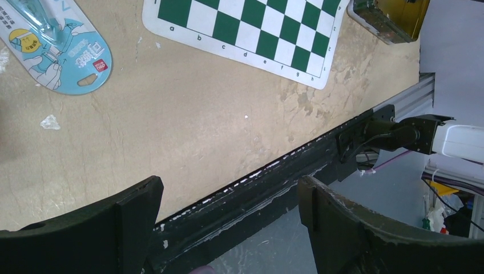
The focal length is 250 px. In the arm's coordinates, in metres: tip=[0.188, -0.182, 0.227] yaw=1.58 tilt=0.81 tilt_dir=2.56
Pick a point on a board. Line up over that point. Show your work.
Board: pixel (274, 34)
Where the gripper would land: (157, 131)
Error right in the image ~ 0.186 m
Error up in the image ~ 0.144 m
Image right, in the arm's axes = (cos(yaw), sin(yaw)) = (cos(1.58), sin(1.58)) = (-0.009, 1.000)
Image up, in the arm's axes = (-sin(yaw), cos(yaw)) = (-1.000, -0.009)
Move = error right * image right + error up * image up = 0.186 * (-0.009, 1.000) + 0.144 * (-1.000, -0.009) = (-0.146, 0.185) m
New position = tip + move = (0.188, -0.182) + (-0.146, 0.185) = (0.042, 0.003) m
Distance to move = sqrt((-0.146)**2 + 0.185**2) = 0.236 m
Lined up already (within 0.02 m)? 0.236 >= 0.02, so no
